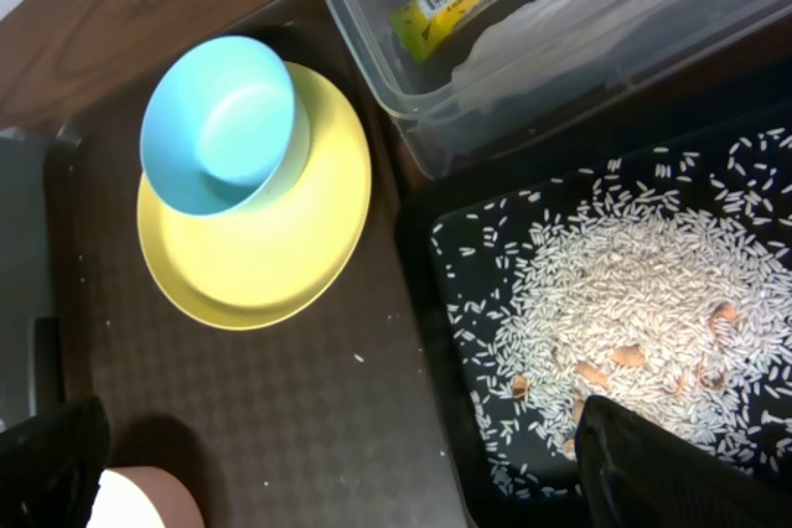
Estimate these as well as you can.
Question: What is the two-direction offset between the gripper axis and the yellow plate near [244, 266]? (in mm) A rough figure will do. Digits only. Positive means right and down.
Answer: (-65, 69)

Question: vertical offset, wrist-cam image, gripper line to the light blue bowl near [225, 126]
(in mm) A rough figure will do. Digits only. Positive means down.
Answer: -16

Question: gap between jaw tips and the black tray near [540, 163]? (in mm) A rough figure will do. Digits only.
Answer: 222

